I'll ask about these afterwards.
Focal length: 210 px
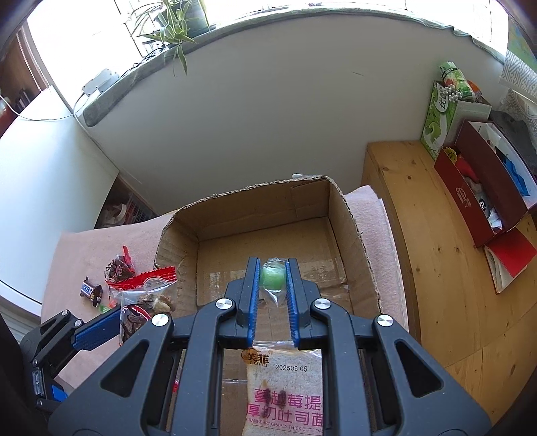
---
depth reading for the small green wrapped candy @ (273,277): 4.4 in.
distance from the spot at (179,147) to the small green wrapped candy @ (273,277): 25.3 in.
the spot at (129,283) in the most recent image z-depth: 4.0 in.
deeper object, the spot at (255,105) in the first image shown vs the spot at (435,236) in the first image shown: The spot at (255,105) in the first image shown.
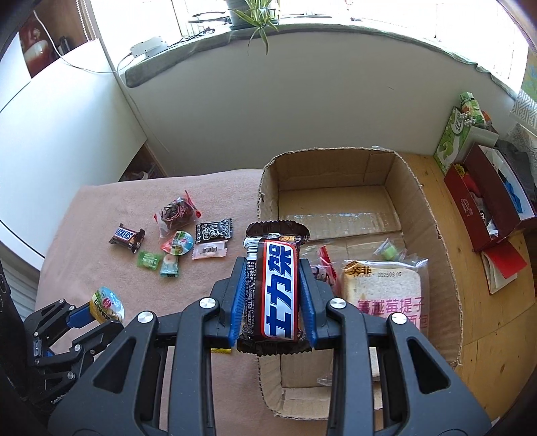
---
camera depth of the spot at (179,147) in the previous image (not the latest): 24.4 in.
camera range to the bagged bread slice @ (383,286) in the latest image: 6.0 in.
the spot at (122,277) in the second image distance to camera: 9.6 in.
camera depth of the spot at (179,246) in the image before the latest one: 8.0 in.
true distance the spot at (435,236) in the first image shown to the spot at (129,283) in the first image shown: 23.0 in.
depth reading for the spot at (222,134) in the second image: 27.3 in.
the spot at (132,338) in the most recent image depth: 2.0 in.
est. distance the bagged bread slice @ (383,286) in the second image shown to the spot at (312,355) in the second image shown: 3.7 in.
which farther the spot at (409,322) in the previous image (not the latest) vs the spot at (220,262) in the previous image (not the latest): The spot at (409,322) in the previous image (not the latest).
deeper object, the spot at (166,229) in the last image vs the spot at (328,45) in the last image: The spot at (328,45) in the last image.
